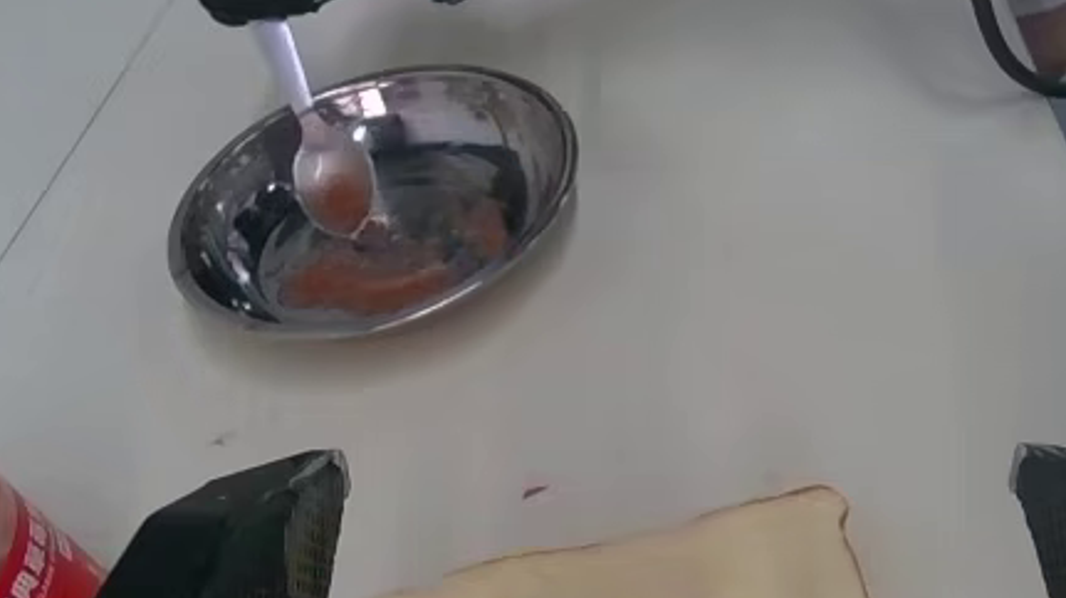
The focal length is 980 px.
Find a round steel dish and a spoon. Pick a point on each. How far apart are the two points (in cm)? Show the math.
Round steel dish: at (471, 147), depth: about 35.3 cm
Spoon: at (335, 176), depth: about 33.4 cm
Offset across the image: about 4.7 cm
Depth offset = 35.3 - 33.4 = 1.9 cm
Distance = sqrt(offset across the image^2 + depth offset^2) = sqrt(4.7^2 + 1.9^2) = 5.1 cm
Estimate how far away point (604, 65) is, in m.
0.39
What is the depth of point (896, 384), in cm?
26.2
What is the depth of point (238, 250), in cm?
33.3
